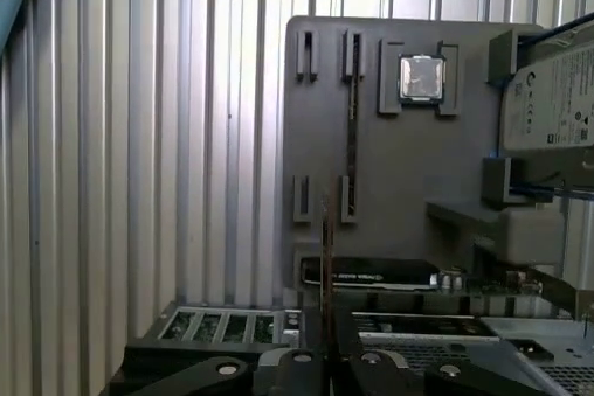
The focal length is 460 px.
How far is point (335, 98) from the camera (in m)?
0.359
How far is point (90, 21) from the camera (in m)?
0.357
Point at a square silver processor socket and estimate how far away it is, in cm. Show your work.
Location: (421, 71)
Endpoints: (420, 101), (422, 55)
Span in pixels = sqrt((422 - 420)^2 + (101 - 55)^2) = 46 px
Real span: about 3.5 cm
Distance from the camera = focal length * real span / span in pixels = 460 * 3.5 / 46 = 35.0 cm
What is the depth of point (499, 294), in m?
0.300
